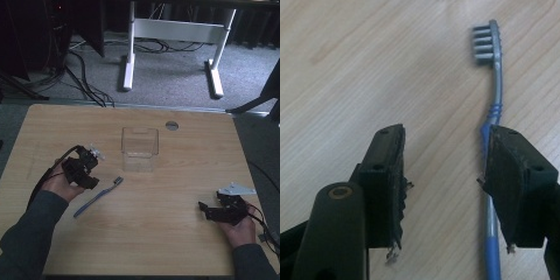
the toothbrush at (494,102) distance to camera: 17.6 centimetres
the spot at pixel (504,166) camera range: 8.9 centimetres
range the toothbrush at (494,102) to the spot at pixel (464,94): 2.1 centimetres
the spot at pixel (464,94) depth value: 18.4 centimetres
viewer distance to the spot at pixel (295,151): 19.5 centimetres
